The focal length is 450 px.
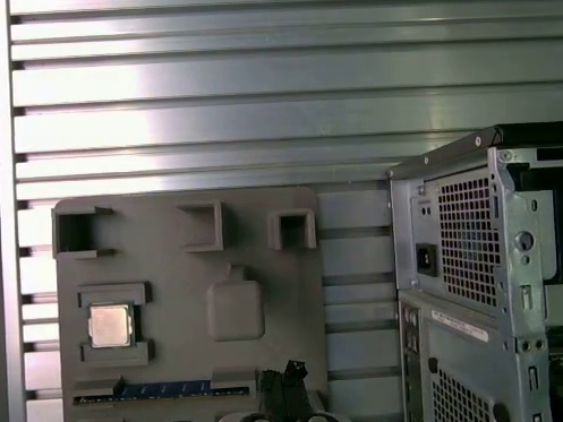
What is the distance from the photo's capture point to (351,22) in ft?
1.30

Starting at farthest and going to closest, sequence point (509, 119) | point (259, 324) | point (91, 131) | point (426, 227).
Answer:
point (509, 119), point (91, 131), point (426, 227), point (259, 324)

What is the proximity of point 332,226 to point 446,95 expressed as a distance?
0.15 m

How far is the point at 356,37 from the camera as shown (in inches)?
15.58

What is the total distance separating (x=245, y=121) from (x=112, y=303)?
0.613 ft

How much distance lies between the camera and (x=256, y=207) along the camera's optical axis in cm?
37.7

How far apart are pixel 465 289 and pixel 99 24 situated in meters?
0.36

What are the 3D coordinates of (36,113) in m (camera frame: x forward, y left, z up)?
(0.374, 0.211, 0.084)

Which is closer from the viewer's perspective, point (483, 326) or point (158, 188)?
point (483, 326)

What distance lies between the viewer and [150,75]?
38.1 cm

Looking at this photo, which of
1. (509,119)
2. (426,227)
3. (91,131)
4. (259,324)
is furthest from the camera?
(509,119)

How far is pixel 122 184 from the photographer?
375mm

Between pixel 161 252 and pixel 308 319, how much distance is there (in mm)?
135

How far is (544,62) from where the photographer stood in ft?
1.34

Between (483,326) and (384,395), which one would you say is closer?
(483,326)

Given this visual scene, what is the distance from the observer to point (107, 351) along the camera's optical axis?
0.35 m

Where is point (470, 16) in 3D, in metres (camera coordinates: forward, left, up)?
(0.405, -0.166, 0.172)

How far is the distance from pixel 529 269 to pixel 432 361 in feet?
0.40

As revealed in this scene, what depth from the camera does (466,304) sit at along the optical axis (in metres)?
0.29

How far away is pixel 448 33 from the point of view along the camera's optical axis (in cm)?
40.3

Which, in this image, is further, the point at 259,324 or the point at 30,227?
the point at 30,227

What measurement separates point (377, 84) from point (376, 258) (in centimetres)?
15.1

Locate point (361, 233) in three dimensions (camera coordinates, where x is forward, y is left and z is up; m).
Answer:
(0.390, -0.068, -0.019)
